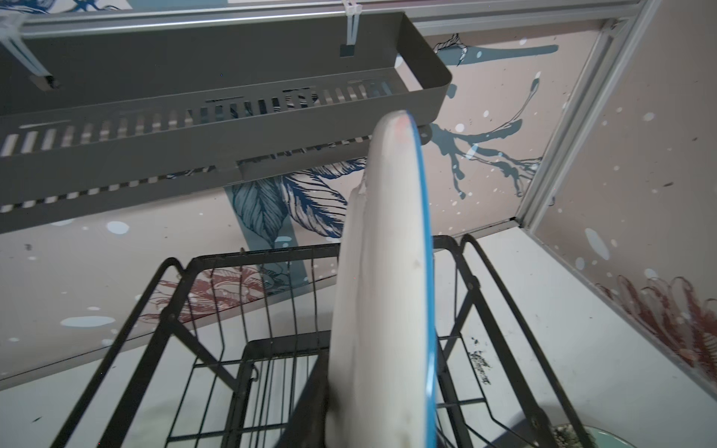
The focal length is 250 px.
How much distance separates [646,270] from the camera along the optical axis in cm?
45.2

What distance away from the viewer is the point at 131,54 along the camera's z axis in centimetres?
22.1

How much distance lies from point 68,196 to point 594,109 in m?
0.730

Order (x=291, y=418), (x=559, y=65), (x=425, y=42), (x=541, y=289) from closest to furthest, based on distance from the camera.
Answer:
(x=291, y=418) < (x=425, y=42) < (x=559, y=65) < (x=541, y=289)

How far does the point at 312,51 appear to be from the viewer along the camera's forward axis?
26.8cm

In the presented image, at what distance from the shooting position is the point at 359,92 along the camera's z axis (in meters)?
0.288

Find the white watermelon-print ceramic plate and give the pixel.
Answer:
(382, 290)

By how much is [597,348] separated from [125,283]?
781 millimetres

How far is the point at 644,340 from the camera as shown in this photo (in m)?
0.420

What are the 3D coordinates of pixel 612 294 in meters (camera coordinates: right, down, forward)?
(0.525, 0.145, 0.515)

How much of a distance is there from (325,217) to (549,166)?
1.649 ft

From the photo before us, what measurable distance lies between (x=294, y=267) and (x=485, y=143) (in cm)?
44.5

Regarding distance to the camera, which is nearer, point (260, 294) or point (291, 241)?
point (291, 241)

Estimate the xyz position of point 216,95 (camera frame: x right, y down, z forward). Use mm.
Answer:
(-147, -121, 264)

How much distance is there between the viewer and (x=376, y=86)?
0.295 metres

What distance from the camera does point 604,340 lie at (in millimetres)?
422

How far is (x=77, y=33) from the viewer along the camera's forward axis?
0.658 feet
